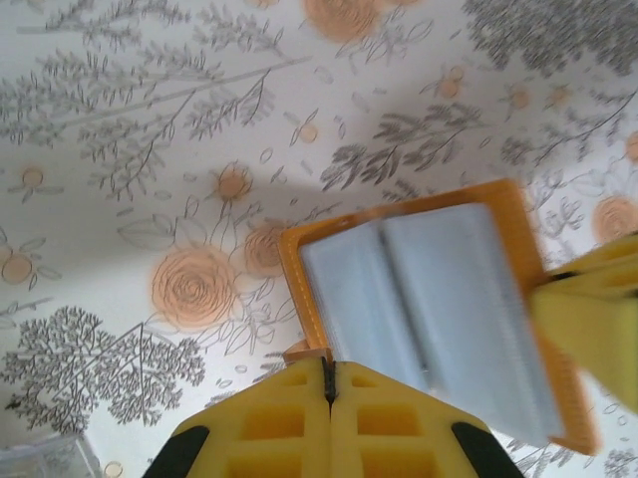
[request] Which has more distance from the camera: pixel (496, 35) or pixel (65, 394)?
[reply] Pixel (496, 35)
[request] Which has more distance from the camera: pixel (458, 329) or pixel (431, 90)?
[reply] Pixel (431, 90)
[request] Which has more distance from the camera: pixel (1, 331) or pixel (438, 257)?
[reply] Pixel (1, 331)
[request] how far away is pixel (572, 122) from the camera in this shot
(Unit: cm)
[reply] 24.4 centimetres
